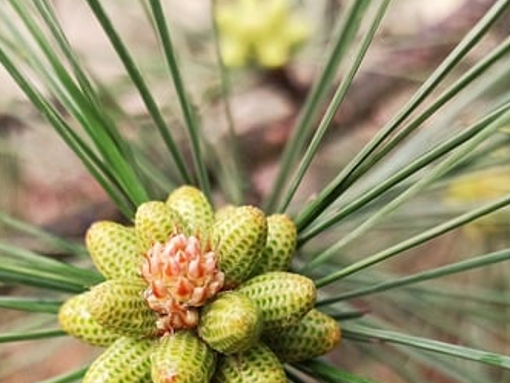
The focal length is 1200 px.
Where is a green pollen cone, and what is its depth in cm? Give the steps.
Pixel: (238, 242)
Opposite edges: (232, 286), (243, 206)
Size in pixels = sqrt((243 - 232)**2 + (286 - 206)**2) = 81 px
Actual size ~ 1.3 cm
Distance = focal length * actual size / size in pixels = 1200 * 1.3 / 81 = 19.3 cm
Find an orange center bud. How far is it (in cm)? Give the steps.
Pixel: (180, 280)
Opposite edges: (174, 331), (186, 236)
Size in pixels = sqrt((186 - 174)**2 + (331 - 236)**2) = 96 px
Actual size ~ 1.6 cm
Distance = focal length * actual size / size in pixels = 1200 * 1.6 / 96 = 20.0 cm
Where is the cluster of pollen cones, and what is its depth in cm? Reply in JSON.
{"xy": [198, 319], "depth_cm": 19.6}
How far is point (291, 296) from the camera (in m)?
0.19
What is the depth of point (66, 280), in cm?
21.1
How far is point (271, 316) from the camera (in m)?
0.19
